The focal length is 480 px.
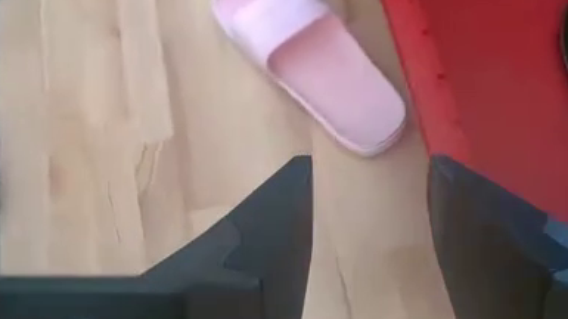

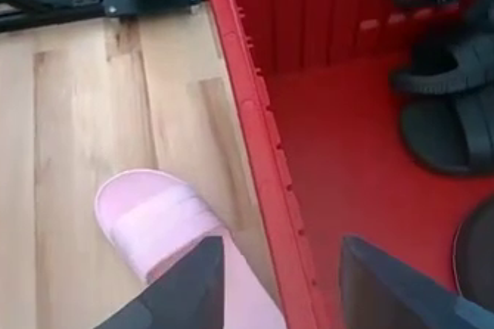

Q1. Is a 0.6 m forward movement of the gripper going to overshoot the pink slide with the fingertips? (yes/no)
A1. yes

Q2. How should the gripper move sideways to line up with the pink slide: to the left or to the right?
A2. left

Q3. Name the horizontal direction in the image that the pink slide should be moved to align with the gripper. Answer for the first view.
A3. right

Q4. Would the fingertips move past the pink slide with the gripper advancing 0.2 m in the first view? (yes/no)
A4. no

